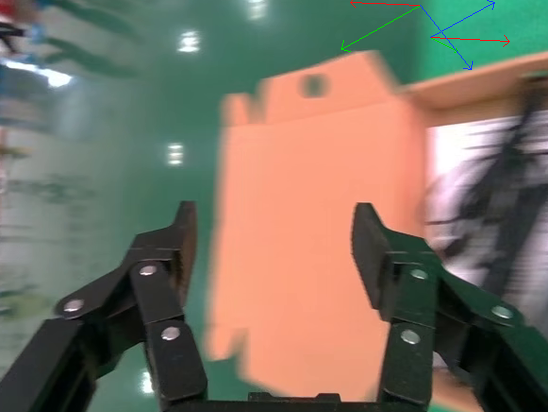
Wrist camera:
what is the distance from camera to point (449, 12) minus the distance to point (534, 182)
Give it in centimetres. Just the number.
5.8
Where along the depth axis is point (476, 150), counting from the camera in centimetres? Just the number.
31.5
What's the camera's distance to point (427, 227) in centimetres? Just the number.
33.9
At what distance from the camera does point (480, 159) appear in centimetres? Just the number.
31.1
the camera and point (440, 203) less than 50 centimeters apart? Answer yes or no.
yes
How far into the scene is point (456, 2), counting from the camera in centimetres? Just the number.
33.7
